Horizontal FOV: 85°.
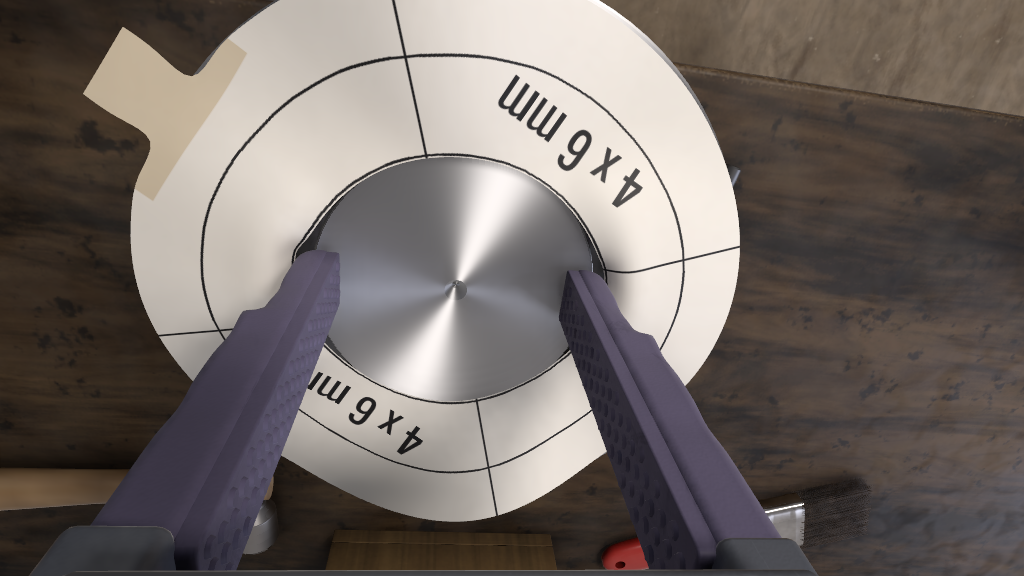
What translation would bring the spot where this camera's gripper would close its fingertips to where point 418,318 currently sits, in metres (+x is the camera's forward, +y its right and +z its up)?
(0.004, -0.011, -0.010)

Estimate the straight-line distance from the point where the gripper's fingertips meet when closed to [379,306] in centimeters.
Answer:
2.4

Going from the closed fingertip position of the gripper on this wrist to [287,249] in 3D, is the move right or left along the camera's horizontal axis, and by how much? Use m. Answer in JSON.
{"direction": "left", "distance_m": 0.044}

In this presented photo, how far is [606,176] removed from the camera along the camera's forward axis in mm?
157

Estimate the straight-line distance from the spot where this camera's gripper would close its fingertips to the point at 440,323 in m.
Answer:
0.01

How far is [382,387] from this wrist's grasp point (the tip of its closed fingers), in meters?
0.04

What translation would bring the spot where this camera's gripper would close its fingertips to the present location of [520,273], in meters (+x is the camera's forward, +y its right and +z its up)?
(0.001, 0.020, 0.004)

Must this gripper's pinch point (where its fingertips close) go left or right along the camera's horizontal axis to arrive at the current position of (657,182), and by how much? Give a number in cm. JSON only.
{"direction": "right", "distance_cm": 5.9}

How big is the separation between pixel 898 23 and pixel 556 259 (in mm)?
1379

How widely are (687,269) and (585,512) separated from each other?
0.34m

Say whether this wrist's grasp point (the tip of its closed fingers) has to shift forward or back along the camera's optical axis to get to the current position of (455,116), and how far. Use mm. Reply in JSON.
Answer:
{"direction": "back", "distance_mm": 24}

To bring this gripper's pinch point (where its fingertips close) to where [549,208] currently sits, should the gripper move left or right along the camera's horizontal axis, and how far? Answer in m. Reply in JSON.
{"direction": "right", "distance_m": 0.028}

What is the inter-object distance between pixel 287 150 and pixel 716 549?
13.3 cm

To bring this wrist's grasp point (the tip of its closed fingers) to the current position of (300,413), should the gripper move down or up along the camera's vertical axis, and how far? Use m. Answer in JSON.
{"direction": "down", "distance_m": 0.042}

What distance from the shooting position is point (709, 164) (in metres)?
0.16

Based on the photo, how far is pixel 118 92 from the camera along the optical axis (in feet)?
0.46

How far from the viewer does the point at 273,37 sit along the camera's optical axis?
135mm

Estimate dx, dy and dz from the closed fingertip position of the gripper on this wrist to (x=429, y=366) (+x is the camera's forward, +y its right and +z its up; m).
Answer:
(0.012, -0.009, -0.026)

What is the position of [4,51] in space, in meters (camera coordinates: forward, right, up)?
(0.274, -0.249, 0.116)

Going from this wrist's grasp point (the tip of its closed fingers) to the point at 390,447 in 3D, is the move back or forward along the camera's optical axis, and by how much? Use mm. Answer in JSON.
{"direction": "forward", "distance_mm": 21}
